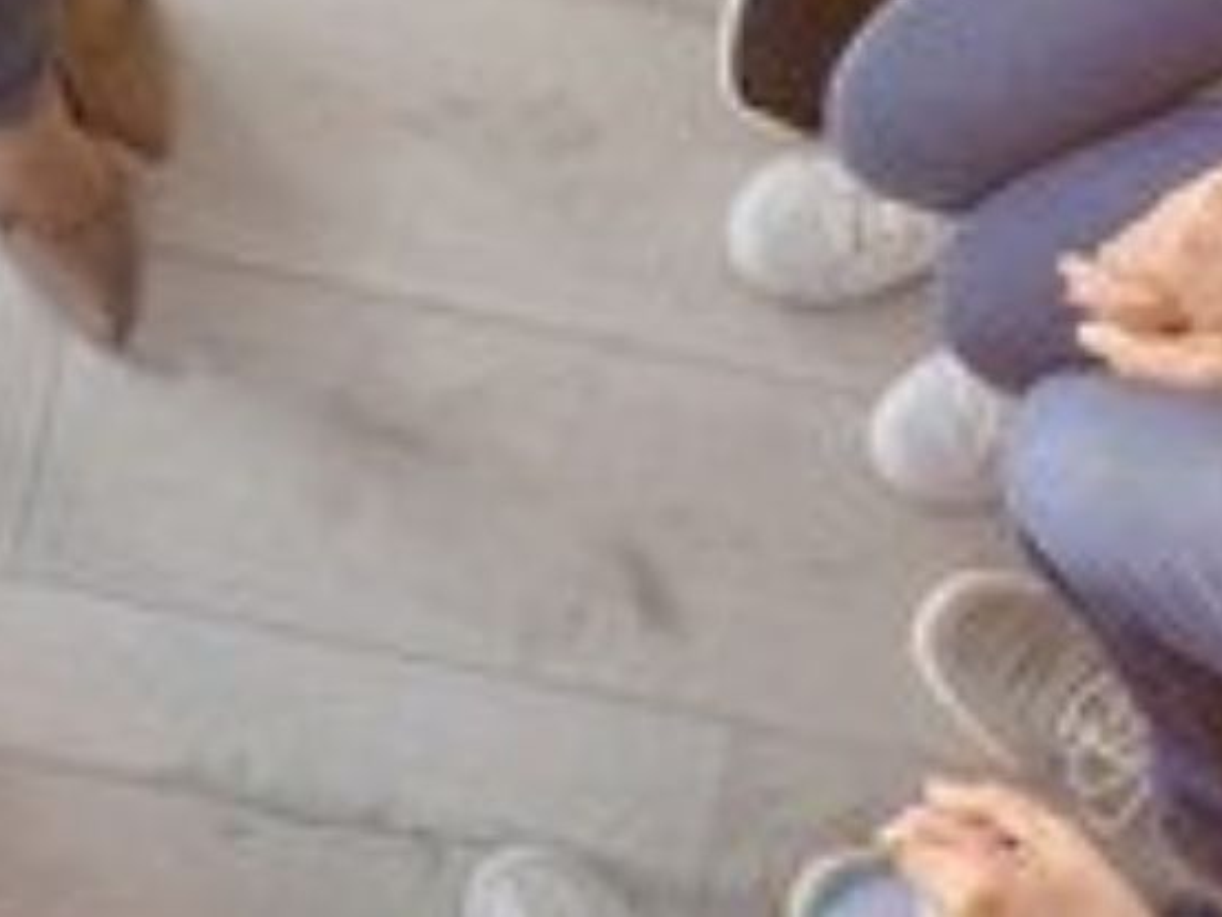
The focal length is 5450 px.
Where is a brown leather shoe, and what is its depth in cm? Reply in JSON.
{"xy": [63, 215], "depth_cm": 287.1}
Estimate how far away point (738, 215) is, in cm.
293.4
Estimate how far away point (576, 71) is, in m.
2.989
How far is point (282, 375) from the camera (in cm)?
293.3
